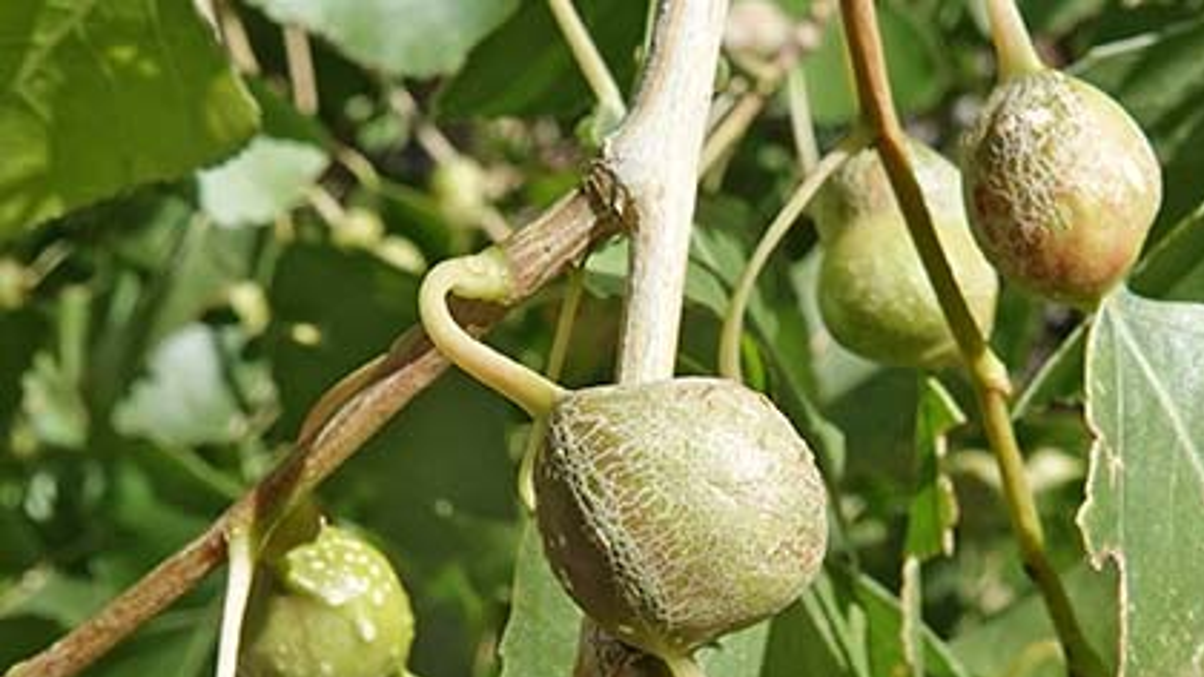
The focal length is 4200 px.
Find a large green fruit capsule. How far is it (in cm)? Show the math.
Pixel: (677, 509)
Opposite edges: (537, 460), (821, 557)
Size in pixels = sqrt((821 - 537)**2 + (557 - 460)**2) = 300 px
Real size ~ 1.7 cm
Distance = focal length * real size / size in pixels = 4200 * 1.7 / 300 = 23.8 cm
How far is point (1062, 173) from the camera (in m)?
0.274
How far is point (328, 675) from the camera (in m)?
0.301
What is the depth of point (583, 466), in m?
0.238
